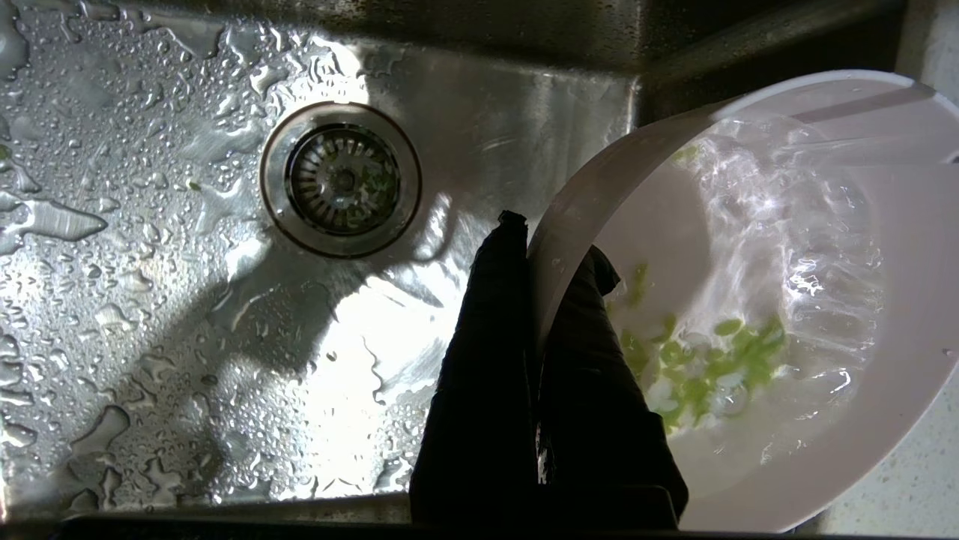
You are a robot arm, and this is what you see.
Question: What width must the gripper clear to close on the sink drain? Answer in mm. Tell me briefly.
Answer: From the image, the width of the sink drain is estimated at 116 mm.

